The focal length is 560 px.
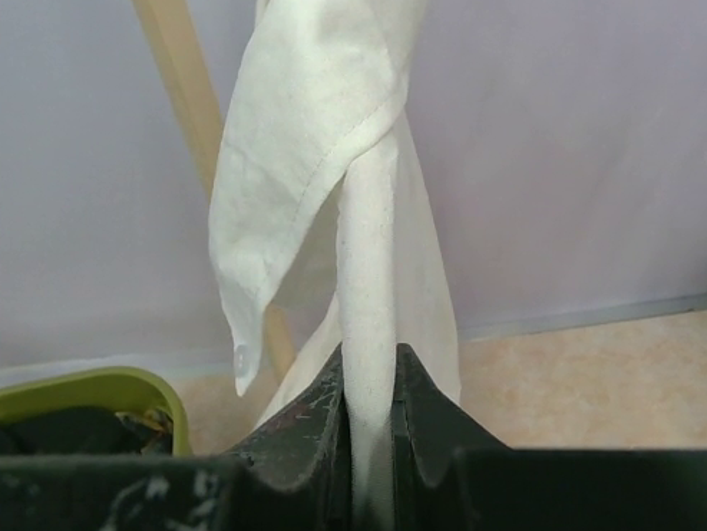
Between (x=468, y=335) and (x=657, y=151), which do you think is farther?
(x=468, y=335)

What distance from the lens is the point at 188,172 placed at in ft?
1.732

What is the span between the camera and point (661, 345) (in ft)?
2.141

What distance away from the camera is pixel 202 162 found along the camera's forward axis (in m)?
0.360

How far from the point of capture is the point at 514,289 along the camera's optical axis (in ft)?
2.200

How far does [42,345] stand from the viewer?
679mm

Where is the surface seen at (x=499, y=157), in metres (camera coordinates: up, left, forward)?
(0.104, -0.142, 0.537)

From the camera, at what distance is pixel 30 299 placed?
2.051 ft

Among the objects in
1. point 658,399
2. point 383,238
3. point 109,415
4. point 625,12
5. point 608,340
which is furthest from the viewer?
point 608,340

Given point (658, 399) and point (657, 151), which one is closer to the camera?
point (657, 151)

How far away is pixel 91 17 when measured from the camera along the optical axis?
42.8 cm

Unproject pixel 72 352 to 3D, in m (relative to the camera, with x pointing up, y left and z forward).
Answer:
(-0.105, 0.337, 0.691)

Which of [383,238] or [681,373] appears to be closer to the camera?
[383,238]

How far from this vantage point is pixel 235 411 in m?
0.647

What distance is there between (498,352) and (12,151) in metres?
0.537

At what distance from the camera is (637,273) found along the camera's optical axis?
26.39 inches

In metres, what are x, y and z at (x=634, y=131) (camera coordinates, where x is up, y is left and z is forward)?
(0.130, -0.272, 0.528)

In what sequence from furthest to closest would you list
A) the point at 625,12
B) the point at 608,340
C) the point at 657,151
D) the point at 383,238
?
the point at 608,340
the point at 657,151
the point at 625,12
the point at 383,238

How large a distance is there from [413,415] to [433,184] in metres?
0.478

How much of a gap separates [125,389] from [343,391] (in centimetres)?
44.3

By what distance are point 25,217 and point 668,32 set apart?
604mm

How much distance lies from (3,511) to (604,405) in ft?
2.174

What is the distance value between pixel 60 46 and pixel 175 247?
0.701 feet
